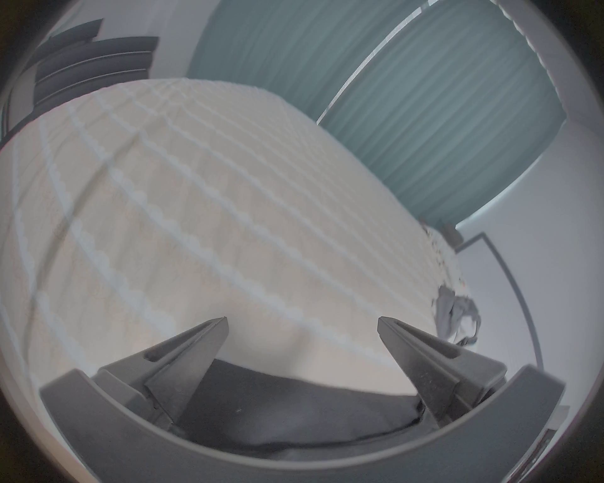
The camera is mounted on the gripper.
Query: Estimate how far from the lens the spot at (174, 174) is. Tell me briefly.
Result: Relative to the camera, the spot at (174, 174) sits at a depth of 179 mm.
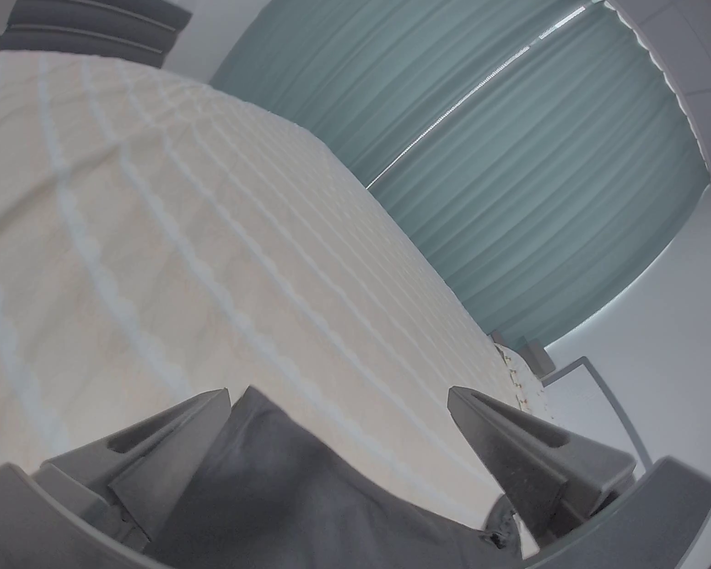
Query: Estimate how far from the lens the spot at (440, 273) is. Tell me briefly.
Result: Relative to the camera, the spot at (440, 273) sits at a depth of 1531 mm.
